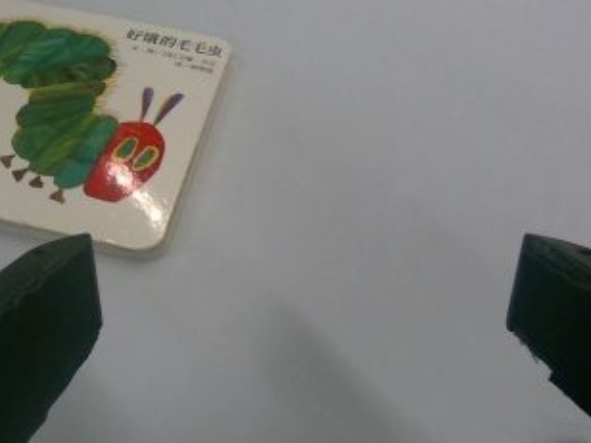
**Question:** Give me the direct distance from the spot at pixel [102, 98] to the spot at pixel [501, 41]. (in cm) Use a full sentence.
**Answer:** Going straight from the spot at pixel [102, 98] to the spot at pixel [501, 41] covers 22.9 centimeters.

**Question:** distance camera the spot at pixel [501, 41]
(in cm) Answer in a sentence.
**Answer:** The distance from the camera to the spot at pixel [501, 41] comes out to 25.6 centimeters.

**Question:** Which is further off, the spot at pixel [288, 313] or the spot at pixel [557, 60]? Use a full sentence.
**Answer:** In this photo, of the spot at pixel [288, 313] and the spot at pixel [557, 60], the more distant one is the spot at pixel [557, 60].

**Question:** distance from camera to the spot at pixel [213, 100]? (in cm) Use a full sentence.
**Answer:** The camera sees the spot at pixel [213, 100] at a depth of 20.2 centimeters.

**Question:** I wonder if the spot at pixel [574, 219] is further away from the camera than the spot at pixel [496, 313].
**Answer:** yes

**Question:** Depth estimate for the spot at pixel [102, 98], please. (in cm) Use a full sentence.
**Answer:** The estimated depth of the spot at pixel [102, 98] from the camera is 19.0 centimeters.

